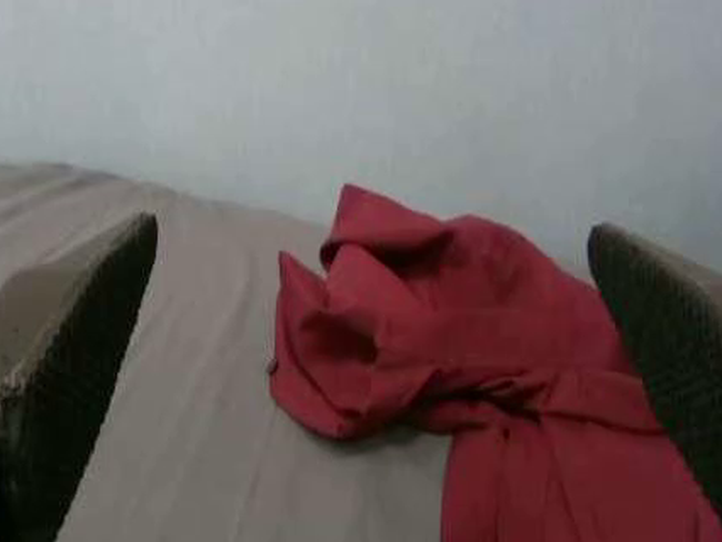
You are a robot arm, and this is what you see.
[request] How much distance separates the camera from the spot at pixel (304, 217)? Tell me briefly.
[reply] The depth of the spot at pixel (304, 217) is 24.2 in.
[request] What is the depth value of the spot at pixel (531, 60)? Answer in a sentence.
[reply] Measured from the camera, the spot at pixel (531, 60) is 19.4 in away.
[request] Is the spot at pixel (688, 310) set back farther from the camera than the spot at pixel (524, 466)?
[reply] No
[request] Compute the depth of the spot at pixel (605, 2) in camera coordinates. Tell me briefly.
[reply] The spot at pixel (605, 2) sits 18.2 in from the camera.
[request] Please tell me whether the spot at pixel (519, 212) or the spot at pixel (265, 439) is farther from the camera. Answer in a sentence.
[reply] Between the spot at pixel (519, 212) and the spot at pixel (265, 439), the greater distance from the camera belongs to the spot at pixel (519, 212).
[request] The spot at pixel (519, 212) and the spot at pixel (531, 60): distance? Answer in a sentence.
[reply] The distance of the spot at pixel (519, 212) from the spot at pixel (531, 60) is about 4.6 in.
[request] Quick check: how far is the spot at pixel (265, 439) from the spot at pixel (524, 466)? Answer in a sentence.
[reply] A string stretched from the spot at pixel (265, 439) to the spot at pixel (524, 466) would measure 6.9 in.
